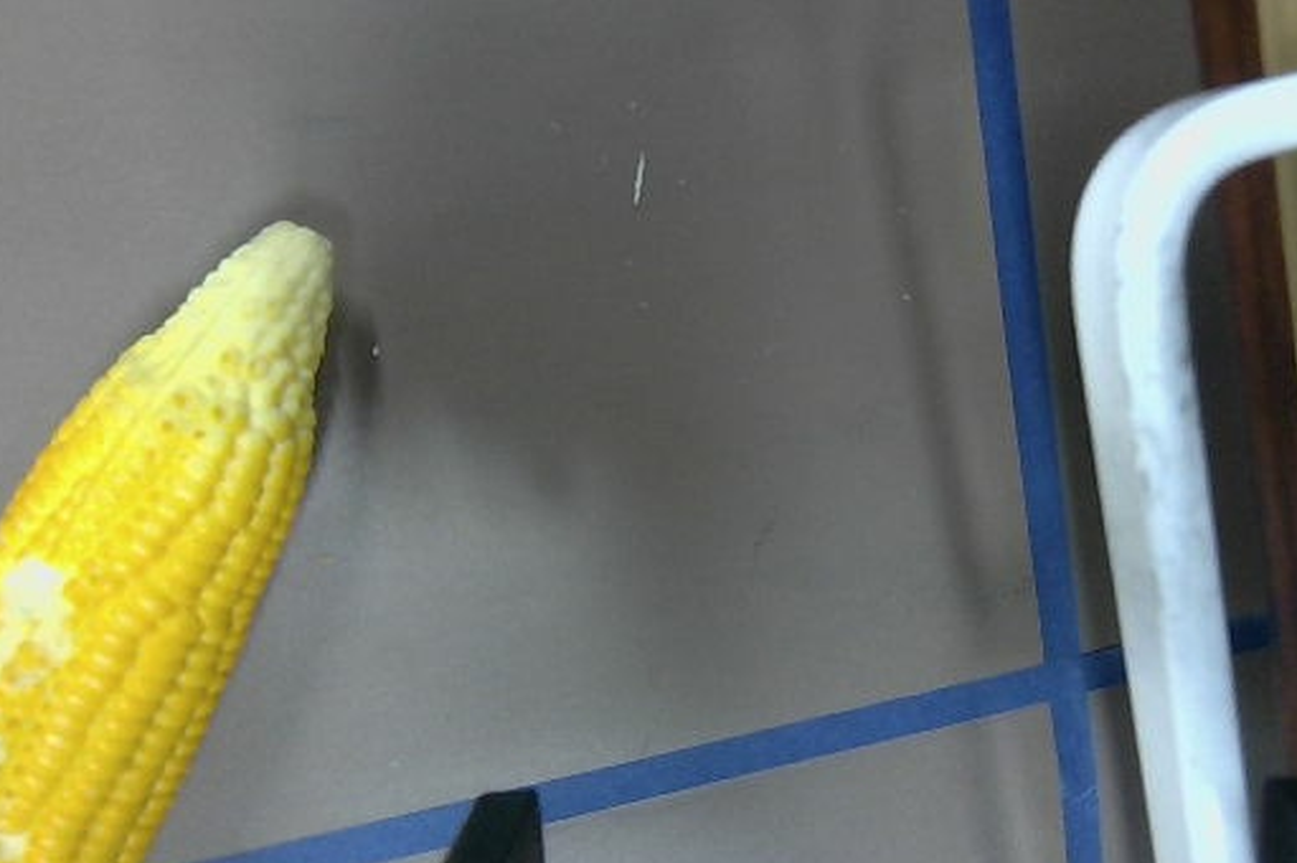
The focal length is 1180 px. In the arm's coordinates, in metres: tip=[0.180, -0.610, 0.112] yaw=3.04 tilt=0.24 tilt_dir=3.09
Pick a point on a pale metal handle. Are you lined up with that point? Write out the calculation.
Pale metal handle: at (1163, 536)
Where the gripper would land: (743, 594)
Gap right in the picture ≈ 0.019 m
Gap up in the picture ≈ 0.044 m
Picture right, in the arm's axes = (cos(yaw), sin(yaw)) = (cos(3.04), sin(3.04)) = (-0.995, 0.101)
Picture up, in the arm's axes = (-sin(yaw), cos(yaw)) = (-0.101, -0.995)
Move = gap right * picture right + gap up * picture up = 0.019 * (-0.995, 0.101) + 0.044 * (-0.101, -0.995) = (-0.023, -0.042) m
Goal = tip + move = (0.180, -0.610) + (-0.023, -0.042) = (0.157, -0.652) m
Distance to move = sqrt((-0.023)^2 + (-0.042)^2) = 0.048 m
Lined up (within 0.02 m)? 0.048 >= 0.02, so no
